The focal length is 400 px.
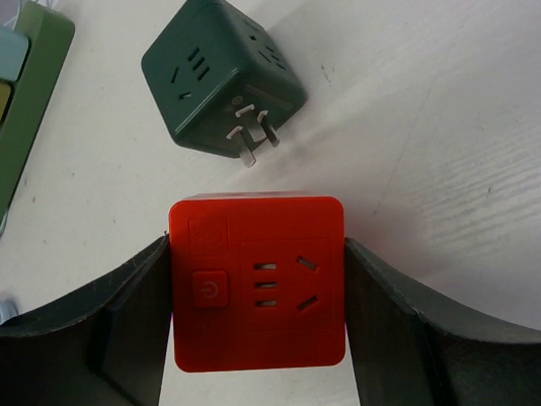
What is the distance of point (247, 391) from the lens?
0.734 ft

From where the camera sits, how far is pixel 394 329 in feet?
0.285

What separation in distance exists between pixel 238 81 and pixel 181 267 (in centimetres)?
8.7

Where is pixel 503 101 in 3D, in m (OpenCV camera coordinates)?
(0.094, -0.041, 0.162)

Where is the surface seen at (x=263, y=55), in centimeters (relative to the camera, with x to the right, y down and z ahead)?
(-0.3, -7.0, 18.8)

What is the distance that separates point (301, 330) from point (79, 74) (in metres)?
0.317

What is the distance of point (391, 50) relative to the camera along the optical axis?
0.189 meters

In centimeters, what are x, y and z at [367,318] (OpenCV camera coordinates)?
(2.7, 3.2, 11.0)

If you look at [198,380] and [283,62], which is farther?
[198,380]

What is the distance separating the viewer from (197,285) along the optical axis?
13.2 centimetres

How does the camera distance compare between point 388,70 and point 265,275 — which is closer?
point 265,275

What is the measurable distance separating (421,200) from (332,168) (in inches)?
1.84

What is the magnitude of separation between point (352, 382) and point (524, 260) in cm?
9.4

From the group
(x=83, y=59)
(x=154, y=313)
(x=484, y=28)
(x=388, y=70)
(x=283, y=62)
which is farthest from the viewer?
(x=83, y=59)

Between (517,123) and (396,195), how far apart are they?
0.055m

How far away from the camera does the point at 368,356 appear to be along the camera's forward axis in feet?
0.359

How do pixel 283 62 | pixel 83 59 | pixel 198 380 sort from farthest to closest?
pixel 83 59
pixel 198 380
pixel 283 62

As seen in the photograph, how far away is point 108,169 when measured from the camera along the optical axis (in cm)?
31.1

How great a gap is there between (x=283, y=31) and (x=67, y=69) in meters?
0.235

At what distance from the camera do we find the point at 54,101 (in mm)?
366

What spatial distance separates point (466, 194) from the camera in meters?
0.167

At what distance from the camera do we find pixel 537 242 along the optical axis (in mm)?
153

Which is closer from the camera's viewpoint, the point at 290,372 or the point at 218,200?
the point at 218,200
